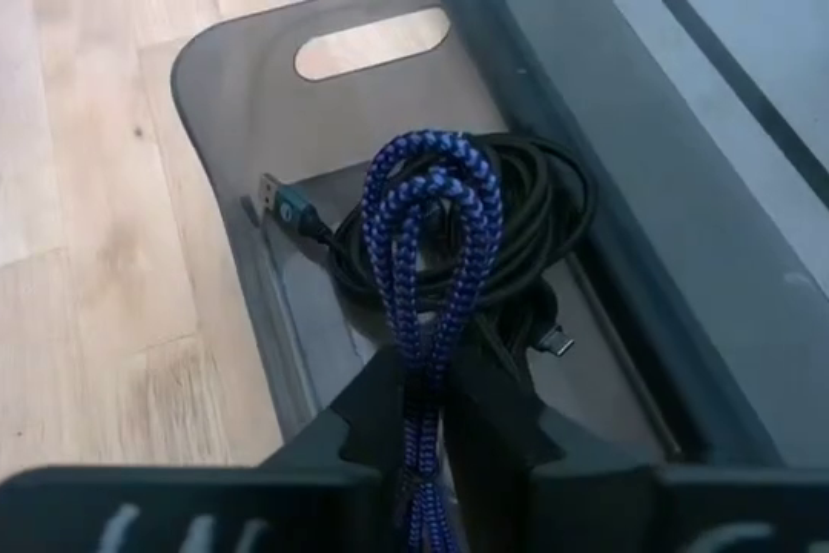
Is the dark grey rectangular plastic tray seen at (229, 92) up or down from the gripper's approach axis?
up
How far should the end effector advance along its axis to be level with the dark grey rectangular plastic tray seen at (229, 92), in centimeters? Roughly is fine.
7
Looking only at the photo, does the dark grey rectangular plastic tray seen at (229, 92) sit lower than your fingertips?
no
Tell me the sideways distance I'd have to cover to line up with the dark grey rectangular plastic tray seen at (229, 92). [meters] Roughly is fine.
0.05 to the left
